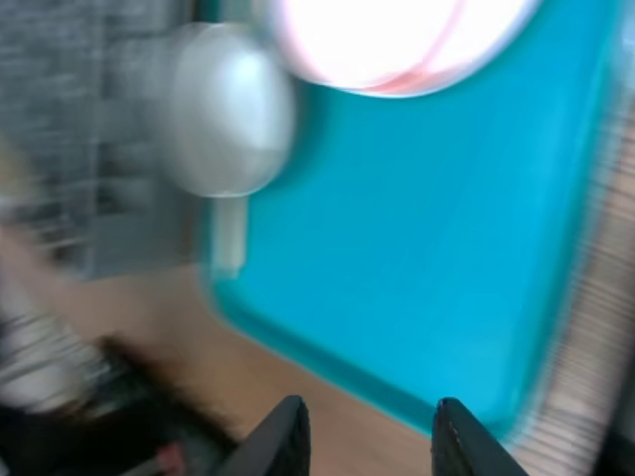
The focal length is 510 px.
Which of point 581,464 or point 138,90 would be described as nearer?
point 581,464

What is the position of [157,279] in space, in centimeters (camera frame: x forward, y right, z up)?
(56.9, -17.2, -4.6)

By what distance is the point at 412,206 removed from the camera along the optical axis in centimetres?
33.2

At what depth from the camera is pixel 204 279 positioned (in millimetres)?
509

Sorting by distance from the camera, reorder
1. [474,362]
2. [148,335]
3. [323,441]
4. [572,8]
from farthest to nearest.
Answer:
1. [148,335]
2. [323,441]
3. [474,362]
4. [572,8]

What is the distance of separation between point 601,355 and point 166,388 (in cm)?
46.3

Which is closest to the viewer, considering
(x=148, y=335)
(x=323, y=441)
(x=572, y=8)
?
(x=572, y=8)

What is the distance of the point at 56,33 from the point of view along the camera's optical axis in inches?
18.61

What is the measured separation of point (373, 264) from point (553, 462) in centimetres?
17.2

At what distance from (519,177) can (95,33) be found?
12.10 inches

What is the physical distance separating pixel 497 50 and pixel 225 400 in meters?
0.411

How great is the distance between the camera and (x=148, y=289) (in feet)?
1.920

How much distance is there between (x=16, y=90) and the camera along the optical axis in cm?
55.8

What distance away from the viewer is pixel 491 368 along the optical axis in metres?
0.310

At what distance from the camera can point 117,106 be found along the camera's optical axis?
401 millimetres

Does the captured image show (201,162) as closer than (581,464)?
No

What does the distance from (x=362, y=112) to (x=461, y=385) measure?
0.198 metres

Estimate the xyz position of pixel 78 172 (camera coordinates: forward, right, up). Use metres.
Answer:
(0.459, -0.206, 0.057)

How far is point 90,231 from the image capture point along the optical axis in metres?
0.427

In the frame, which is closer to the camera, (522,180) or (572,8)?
(572,8)

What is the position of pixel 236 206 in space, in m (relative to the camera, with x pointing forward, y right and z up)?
(0.449, -0.069, 0.027)

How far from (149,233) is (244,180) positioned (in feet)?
0.433

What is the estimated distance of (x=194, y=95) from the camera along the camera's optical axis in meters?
0.401
